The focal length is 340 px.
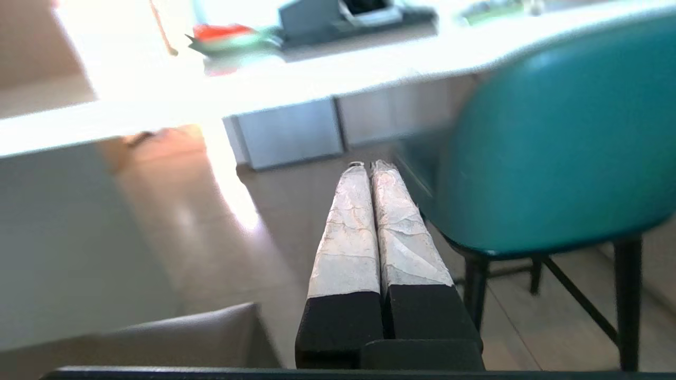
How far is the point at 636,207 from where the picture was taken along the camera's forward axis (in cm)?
47.5

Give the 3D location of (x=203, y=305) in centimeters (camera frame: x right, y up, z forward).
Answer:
(-52.0, -43.4, 132.5)

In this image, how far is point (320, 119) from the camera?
7.256 ft

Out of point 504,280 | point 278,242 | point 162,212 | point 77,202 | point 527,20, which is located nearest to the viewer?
point 527,20

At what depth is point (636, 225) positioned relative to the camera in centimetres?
50.2

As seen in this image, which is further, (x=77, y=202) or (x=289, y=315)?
(x=289, y=315)

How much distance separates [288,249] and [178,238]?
0.650m

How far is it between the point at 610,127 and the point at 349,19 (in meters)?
0.462

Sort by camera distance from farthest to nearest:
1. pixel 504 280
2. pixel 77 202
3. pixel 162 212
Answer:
1. pixel 162 212
2. pixel 504 280
3. pixel 77 202

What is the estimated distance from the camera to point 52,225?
824 mm

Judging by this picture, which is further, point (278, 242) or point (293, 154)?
point (293, 154)

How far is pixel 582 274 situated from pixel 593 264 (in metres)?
0.070

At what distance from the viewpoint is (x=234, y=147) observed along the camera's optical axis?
2272mm

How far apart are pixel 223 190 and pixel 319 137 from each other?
703 mm

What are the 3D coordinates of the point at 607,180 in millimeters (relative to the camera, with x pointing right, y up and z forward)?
(345, 17, 435)

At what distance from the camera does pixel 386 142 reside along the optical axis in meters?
2.387

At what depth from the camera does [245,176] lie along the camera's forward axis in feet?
7.672

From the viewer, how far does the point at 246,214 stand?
189.3 cm

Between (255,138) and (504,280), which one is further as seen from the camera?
(255,138)

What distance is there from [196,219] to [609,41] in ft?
6.339

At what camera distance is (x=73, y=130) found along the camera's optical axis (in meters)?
0.404

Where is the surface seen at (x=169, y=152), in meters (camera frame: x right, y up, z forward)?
(-1.500, 0.371, 3.066)

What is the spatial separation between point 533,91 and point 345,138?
6.605ft
